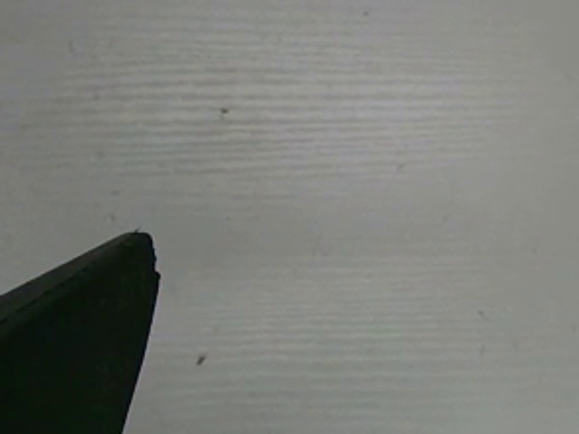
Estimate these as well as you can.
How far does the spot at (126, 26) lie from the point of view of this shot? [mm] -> around 280 mm
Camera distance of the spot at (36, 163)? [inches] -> around 10.7 in
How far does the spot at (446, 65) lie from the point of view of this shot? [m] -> around 0.298 m
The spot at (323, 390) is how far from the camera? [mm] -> around 280 mm
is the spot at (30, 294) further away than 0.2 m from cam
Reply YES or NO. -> NO
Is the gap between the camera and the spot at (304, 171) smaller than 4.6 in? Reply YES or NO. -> NO
